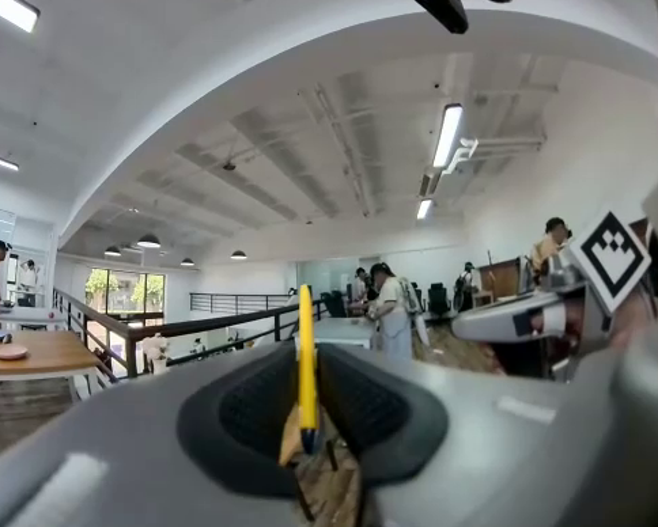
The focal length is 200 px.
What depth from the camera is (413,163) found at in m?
3.715

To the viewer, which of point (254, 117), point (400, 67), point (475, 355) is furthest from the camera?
point (475, 355)

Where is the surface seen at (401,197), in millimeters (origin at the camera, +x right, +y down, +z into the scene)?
(1980, -1735, 5246)

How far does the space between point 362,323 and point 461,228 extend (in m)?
5.103

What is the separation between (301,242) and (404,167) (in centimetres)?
400.5

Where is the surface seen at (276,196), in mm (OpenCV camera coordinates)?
(-1456, -1893, 5426)

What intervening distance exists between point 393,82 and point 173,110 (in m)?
2.424

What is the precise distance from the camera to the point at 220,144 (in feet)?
9.872

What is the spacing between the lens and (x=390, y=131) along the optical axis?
282.3cm

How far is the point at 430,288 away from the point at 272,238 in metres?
5.268

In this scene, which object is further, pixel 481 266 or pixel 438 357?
pixel 481 266

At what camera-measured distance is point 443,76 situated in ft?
5.628

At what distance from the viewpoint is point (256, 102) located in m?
0.823

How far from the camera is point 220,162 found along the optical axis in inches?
93.60

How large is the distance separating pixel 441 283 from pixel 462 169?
12.373 feet

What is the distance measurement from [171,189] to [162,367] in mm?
5006

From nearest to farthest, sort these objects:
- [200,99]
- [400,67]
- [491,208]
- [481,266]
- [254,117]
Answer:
1. [200,99]
2. [400,67]
3. [254,117]
4. [491,208]
5. [481,266]

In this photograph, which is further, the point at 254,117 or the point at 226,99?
the point at 254,117

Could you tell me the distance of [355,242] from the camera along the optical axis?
254.39 inches

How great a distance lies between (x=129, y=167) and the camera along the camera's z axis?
1071 mm

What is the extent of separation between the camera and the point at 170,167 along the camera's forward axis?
3.229m

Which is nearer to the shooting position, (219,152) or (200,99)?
(200,99)

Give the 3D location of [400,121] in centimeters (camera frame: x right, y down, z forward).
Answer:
(112.2, -208.6, 260.1)
